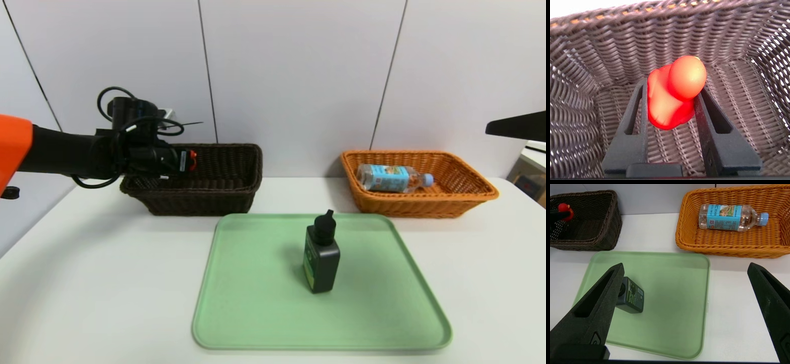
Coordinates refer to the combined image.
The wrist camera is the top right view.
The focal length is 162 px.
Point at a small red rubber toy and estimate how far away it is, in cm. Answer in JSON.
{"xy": [677, 90], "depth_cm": 9.4}
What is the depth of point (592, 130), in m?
0.183
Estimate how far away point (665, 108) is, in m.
0.103
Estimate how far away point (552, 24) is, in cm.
12.4
